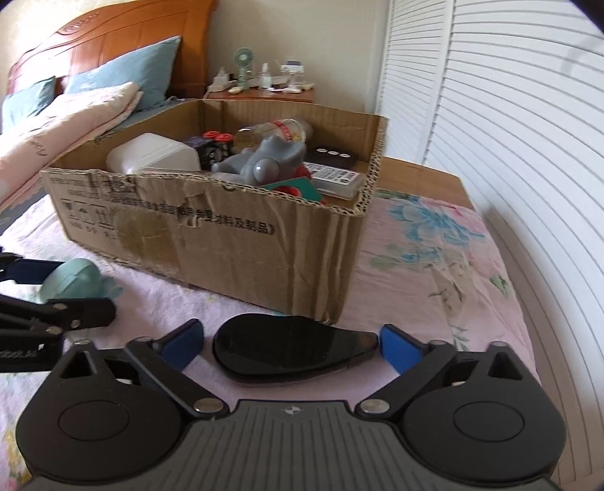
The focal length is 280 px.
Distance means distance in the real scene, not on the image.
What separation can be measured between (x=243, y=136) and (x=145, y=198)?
152mm

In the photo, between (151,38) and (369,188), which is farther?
(151,38)

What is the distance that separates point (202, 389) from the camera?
0.205 ft

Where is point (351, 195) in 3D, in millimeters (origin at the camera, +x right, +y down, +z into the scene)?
(48, -50, 217)

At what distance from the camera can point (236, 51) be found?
987 millimetres

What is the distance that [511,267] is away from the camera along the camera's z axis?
1.032 feet

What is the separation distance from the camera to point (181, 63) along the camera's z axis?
0.983 meters

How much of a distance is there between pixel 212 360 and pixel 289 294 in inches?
2.06

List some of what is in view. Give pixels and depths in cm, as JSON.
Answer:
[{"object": "box", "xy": [264, 226], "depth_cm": 12.0}, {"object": "flat black teardrop case", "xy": [291, 348], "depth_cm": 12.3}]

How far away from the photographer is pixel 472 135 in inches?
16.22

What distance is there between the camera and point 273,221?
117 mm

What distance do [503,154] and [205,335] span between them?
18.53 inches

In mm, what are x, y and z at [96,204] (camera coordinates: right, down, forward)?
(-128, -36, 151)

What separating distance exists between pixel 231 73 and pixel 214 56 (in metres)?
0.138

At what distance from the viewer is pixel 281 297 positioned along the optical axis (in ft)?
0.481

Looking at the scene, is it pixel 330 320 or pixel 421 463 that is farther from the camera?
pixel 330 320

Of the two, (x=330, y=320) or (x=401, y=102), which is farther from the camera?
(x=401, y=102)

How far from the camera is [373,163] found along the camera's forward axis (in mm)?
150
